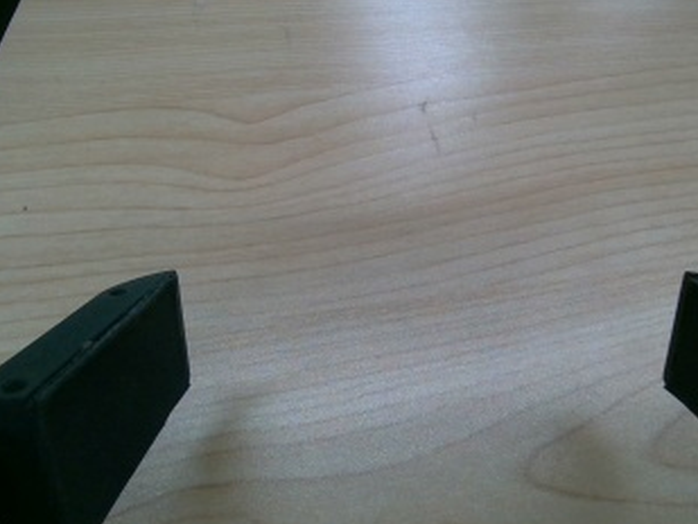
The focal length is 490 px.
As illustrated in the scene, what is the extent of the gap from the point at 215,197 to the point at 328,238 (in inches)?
1.43

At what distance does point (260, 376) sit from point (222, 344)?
0.01 meters

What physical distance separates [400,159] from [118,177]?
0.278 ft

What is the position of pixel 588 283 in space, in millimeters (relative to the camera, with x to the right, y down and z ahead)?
(63, 6, 124)

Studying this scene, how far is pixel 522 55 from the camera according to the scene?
0.588 feet

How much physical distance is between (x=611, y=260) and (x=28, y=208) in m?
0.16

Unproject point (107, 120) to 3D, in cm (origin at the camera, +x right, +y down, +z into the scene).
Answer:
(-7.8, -4.6, 16.4)

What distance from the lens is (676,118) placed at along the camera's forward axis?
0.519 feet

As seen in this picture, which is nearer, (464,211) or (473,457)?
(473,457)

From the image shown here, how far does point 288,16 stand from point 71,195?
0.357 ft

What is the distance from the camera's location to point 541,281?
125 millimetres

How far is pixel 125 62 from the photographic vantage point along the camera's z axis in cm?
18.2

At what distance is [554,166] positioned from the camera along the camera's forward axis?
0.15 metres

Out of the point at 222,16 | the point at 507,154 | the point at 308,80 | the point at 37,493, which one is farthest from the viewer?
the point at 222,16

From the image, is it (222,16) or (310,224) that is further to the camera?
(222,16)

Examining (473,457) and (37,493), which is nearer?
(37,493)

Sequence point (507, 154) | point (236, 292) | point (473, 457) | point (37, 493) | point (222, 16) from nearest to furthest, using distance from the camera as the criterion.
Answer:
point (37, 493)
point (473, 457)
point (236, 292)
point (507, 154)
point (222, 16)

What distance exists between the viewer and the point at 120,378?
72mm

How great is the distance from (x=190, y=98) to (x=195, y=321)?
0.09 metres

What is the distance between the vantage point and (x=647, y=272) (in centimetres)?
12.5

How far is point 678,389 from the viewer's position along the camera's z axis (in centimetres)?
8.7

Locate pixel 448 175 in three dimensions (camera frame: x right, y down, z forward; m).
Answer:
(0.030, -0.026, 0.147)

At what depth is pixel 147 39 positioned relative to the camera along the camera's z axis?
0.19 metres
